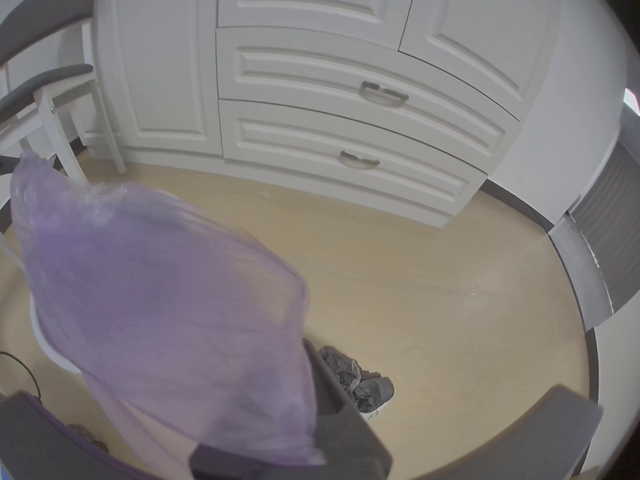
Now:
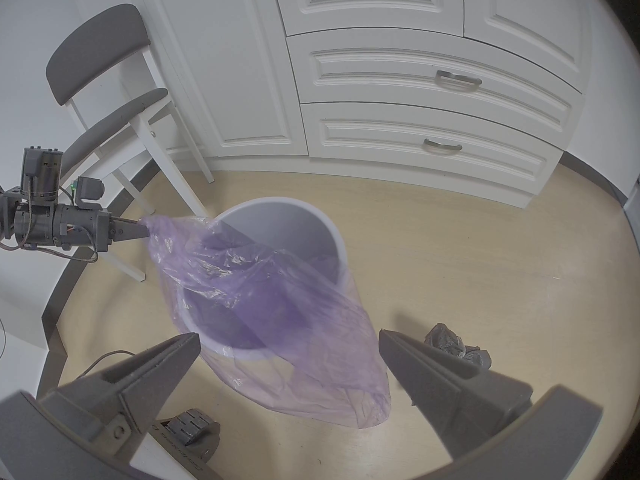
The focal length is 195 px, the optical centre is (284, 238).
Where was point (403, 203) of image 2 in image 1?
[314, 214]
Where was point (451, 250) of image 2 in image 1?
[359, 264]
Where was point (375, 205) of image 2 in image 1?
[284, 213]
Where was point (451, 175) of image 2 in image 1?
[366, 190]
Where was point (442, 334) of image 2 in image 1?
[330, 358]
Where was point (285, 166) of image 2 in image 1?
[199, 164]
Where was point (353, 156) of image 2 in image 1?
[267, 161]
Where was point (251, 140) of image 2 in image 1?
[167, 132]
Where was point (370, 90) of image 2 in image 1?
[290, 94]
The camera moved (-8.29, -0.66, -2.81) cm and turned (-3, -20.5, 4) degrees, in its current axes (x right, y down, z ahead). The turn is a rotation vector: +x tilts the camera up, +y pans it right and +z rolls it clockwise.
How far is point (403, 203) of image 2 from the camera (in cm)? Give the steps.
Match in image 1: (314, 214)
Lens distortion: too large to triangulate
Depth by eye ≈ 53.2 cm
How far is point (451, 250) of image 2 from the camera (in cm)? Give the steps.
Match in image 1: (359, 264)
Lens distortion: too large to triangulate
Depth by eye ≈ 41.1 cm
